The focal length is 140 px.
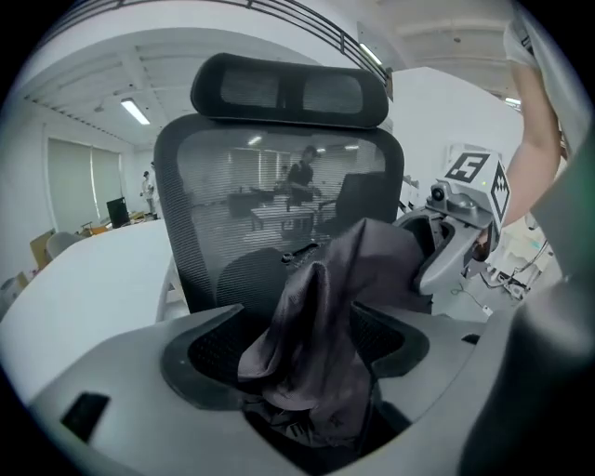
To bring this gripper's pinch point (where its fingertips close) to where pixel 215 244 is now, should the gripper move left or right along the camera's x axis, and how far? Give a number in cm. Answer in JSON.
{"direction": "left", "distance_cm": 15.3}

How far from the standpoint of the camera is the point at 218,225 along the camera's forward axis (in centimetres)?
22.4

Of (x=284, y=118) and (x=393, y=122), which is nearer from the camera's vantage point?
(x=284, y=118)

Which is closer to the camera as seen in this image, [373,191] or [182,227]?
[182,227]

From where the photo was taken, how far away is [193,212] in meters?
0.206

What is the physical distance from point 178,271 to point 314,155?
1.089 ft

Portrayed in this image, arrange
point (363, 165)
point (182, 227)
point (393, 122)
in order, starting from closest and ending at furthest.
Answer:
1. point (182, 227)
2. point (363, 165)
3. point (393, 122)

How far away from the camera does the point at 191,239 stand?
209mm

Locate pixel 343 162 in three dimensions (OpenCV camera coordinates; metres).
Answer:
(0.092, -0.151, 0.255)

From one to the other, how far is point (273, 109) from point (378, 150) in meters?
0.236

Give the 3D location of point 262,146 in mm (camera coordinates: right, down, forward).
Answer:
(-64, -166, 225)

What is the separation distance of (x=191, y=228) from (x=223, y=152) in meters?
0.142

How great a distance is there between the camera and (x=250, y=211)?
23.8 centimetres

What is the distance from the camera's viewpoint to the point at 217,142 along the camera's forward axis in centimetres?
20.1

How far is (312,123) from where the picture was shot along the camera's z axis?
0.753ft

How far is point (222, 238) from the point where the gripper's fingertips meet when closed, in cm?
19.1

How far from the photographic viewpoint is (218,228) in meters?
0.224

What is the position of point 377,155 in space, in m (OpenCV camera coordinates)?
(0.178, -0.181, 0.260)

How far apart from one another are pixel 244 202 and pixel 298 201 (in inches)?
3.84

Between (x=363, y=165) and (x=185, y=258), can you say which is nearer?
(x=185, y=258)

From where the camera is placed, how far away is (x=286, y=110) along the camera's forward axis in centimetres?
21.0

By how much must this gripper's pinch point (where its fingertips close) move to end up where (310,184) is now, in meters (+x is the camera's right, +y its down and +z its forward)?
(0.015, -0.153, 0.145)

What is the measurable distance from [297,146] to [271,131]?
0.058 meters

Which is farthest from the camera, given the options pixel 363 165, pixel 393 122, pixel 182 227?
pixel 393 122

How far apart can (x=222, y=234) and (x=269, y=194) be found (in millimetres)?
109

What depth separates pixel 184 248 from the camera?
205 millimetres
